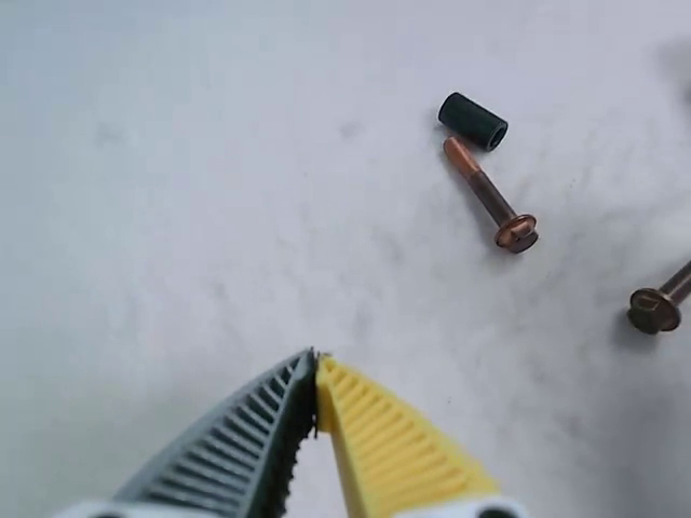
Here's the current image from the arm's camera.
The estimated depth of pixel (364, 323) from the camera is 21.5 centimetres.
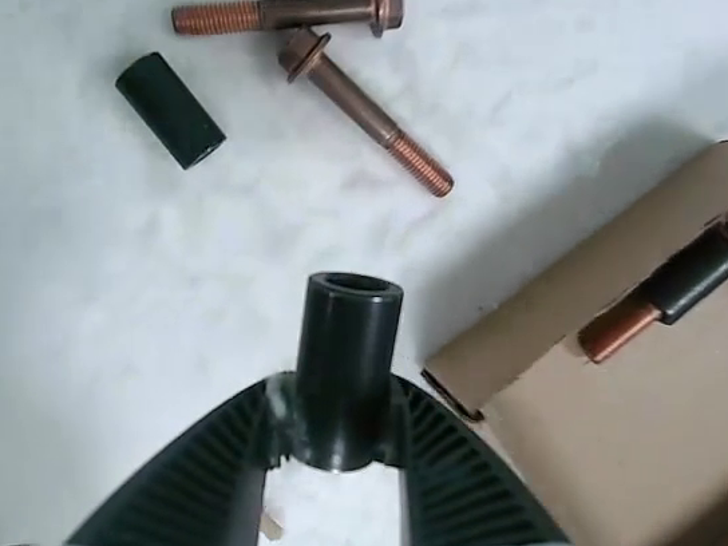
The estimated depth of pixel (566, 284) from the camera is 21.7 centimetres.
